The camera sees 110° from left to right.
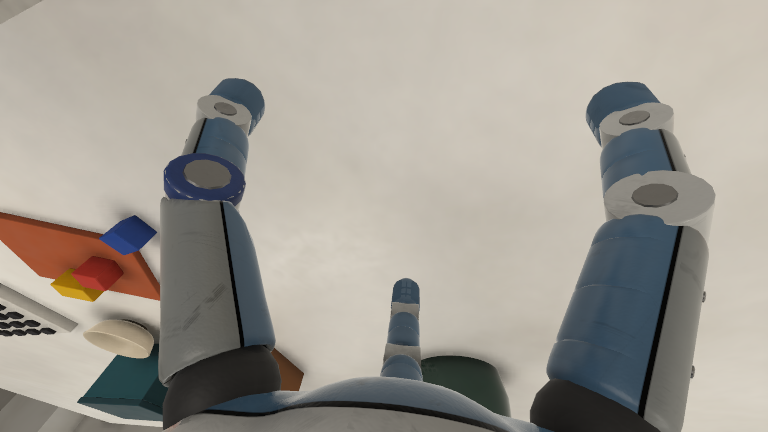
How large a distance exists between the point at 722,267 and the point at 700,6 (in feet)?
1.025

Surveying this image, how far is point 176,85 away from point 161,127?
57 mm

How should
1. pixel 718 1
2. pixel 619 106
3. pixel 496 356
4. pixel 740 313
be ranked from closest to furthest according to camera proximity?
pixel 619 106, pixel 718 1, pixel 740 313, pixel 496 356

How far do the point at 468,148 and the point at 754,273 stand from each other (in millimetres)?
388

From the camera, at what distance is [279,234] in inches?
14.45

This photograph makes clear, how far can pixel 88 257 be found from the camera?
43.3 cm

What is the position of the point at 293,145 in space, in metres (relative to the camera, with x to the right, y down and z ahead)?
(-0.092, -0.072, 0.276)

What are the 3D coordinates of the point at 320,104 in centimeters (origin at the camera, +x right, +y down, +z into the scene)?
(-5.7, -10.1, 24.6)

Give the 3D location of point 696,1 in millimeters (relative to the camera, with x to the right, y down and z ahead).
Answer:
(202, -139, 176)

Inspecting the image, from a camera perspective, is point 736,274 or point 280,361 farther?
point 280,361

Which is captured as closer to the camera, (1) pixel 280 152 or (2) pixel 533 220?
(1) pixel 280 152

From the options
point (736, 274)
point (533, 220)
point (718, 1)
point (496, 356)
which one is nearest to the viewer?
point (718, 1)

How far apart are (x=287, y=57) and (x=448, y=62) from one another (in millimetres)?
131

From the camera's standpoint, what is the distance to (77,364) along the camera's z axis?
89.0 cm

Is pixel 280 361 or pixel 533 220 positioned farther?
pixel 280 361

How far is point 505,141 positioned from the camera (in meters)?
0.250

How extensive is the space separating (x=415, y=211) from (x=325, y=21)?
19.7cm

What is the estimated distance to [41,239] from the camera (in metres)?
0.414

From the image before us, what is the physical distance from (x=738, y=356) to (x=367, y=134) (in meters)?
0.692

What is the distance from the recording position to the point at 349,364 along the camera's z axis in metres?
0.642

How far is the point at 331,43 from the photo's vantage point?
213mm

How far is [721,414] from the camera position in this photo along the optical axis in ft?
1.974

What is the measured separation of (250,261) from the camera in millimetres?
63
